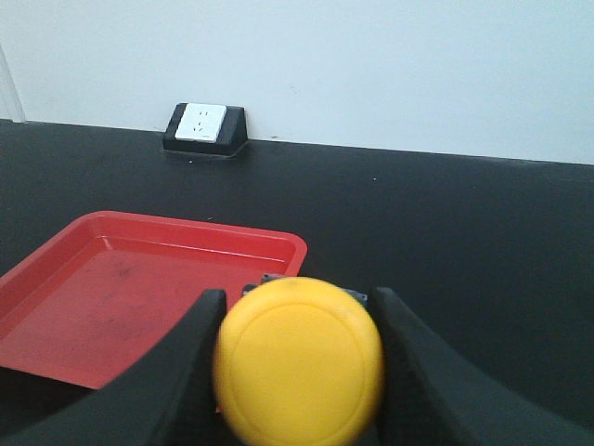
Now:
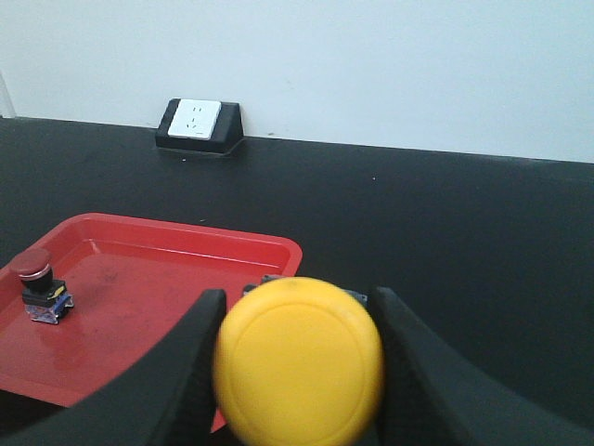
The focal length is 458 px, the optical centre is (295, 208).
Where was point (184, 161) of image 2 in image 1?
[191, 163]
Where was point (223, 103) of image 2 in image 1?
[228, 107]
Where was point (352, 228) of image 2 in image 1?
[354, 225]
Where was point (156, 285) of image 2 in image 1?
[167, 278]
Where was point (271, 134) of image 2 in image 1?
[275, 137]
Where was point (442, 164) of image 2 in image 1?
[440, 166]
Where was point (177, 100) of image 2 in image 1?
[184, 105]
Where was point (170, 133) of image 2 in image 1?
[177, 136]
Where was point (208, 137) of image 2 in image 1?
[214, 139]
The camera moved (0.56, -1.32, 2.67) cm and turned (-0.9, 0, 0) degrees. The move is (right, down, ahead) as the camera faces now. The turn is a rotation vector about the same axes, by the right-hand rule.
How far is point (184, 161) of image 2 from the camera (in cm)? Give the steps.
In image 1: (191, 163)
Lens distortion: small
Corrected for the turn = (191, 163) rotated by (0.9, 0, 0) degrees = (191, 156)
Shift in x = 191 − 184 = 7 px, too small to triangulate
Depth ≈ 83.9 cm
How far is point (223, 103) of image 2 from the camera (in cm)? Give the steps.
In image 1: (228, 107)
Lens distortion: small
Corrected for the turn = (228, 107) rotated by (0.9, 0, 0) degrees = (228, 99)
Shift in x = 228 − 223 = 5 px, too small to triangulate
Depth ≈ 89.2 cm
